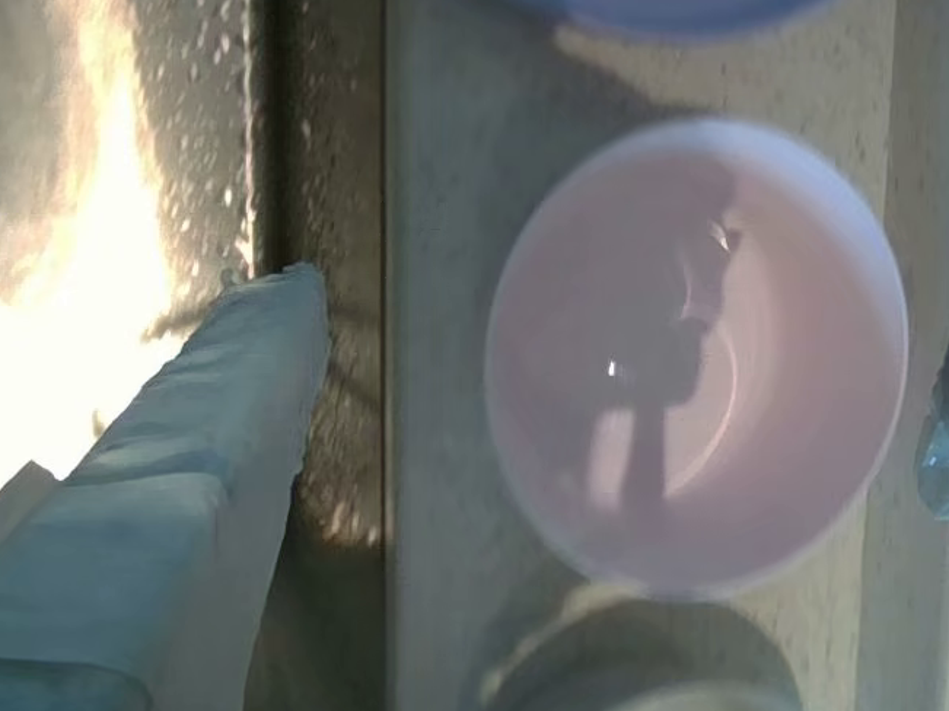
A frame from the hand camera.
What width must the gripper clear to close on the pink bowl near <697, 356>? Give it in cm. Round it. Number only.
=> 12
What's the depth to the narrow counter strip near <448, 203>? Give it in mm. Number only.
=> 265
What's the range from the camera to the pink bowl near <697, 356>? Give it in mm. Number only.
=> 296
